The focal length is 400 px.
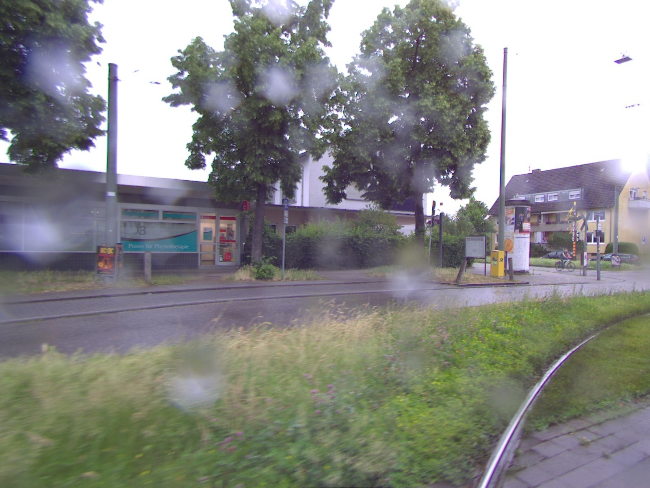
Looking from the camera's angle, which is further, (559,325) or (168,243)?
(168,243)

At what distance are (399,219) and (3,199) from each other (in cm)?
2245

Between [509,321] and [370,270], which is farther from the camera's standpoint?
[370,270]

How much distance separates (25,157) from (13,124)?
5.05ft

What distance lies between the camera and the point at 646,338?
5.91 meters

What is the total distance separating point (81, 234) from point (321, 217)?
13.6 m

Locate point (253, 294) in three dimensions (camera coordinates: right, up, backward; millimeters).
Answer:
(-1912, -1317, -10956)

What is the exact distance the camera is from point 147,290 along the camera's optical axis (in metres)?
11.2

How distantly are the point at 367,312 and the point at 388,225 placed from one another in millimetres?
18721

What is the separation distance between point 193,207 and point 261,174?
24.2ft

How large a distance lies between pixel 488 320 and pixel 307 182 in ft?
68.6

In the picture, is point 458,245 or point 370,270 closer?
point 370,270

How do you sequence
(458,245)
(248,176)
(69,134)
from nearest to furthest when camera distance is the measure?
(69,134) → (248,176) → (458,245)

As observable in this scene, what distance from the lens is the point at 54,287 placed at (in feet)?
35.9

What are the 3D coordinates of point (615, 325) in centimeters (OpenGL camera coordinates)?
(525, -142, -689)

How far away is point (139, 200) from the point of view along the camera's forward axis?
729 inches

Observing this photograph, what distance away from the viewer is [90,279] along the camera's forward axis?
41.3 feet

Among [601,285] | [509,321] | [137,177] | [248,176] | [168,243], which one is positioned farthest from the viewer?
[168,243]

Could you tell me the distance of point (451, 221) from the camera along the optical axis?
26.7 metres

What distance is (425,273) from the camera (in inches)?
667

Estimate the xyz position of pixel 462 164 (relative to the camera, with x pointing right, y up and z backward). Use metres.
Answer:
(6.37, 3.50, -18.11)

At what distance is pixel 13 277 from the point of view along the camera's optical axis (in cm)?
1320

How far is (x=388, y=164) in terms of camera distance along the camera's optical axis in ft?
53.8
